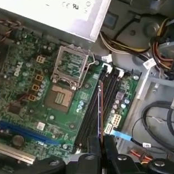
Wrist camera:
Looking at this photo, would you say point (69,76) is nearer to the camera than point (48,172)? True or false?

False.

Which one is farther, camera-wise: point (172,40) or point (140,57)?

Point (140,57).

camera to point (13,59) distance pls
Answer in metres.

0.376 meters.

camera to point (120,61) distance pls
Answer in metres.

0.384 meters.

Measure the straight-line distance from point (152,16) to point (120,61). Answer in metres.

0.096 meters.

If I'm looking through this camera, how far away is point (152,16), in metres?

0.376 meters.

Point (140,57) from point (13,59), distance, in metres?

0.217 meters.

